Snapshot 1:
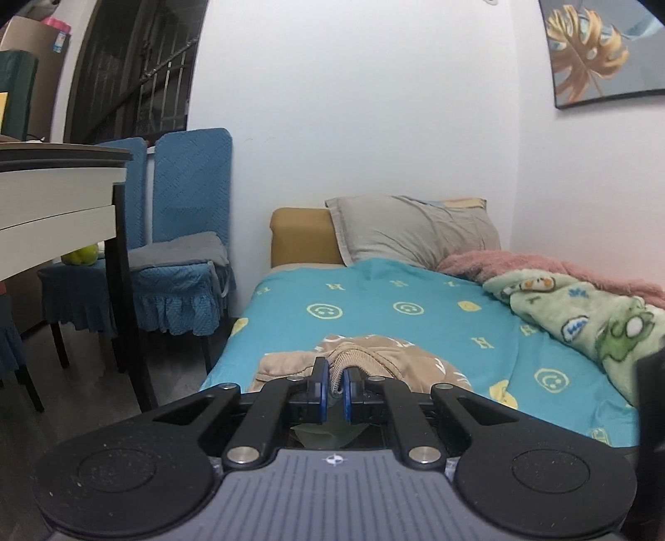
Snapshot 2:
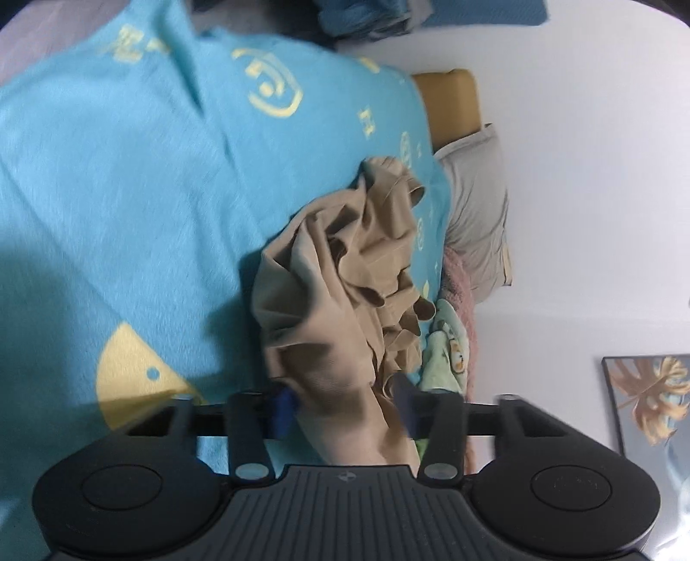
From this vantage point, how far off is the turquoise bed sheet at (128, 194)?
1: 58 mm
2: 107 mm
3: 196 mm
2
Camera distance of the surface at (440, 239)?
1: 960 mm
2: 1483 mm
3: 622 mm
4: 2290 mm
1
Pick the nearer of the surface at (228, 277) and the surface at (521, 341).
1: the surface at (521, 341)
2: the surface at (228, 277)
2
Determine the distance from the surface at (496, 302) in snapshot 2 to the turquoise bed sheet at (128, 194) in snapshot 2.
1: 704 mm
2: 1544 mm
2
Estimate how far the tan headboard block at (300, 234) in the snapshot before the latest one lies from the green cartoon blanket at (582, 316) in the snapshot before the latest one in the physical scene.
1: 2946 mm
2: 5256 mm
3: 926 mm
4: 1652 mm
3
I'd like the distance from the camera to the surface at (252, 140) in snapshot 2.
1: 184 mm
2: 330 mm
1
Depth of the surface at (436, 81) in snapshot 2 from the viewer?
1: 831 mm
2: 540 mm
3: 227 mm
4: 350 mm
1
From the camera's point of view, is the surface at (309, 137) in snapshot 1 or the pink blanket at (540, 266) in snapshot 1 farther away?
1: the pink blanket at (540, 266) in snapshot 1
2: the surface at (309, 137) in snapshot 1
2
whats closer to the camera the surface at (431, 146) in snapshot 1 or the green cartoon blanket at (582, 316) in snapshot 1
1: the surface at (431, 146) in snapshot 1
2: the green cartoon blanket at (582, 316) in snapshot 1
2
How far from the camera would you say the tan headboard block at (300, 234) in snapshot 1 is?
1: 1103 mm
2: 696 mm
1
